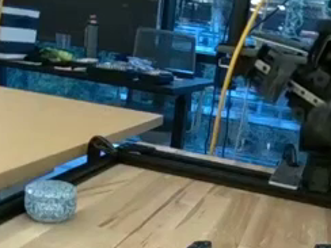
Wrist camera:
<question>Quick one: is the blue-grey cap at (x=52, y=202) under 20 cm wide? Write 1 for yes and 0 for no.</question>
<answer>1</answer>
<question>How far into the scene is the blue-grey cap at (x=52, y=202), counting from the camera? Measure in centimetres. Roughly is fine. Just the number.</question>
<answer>53</answer>
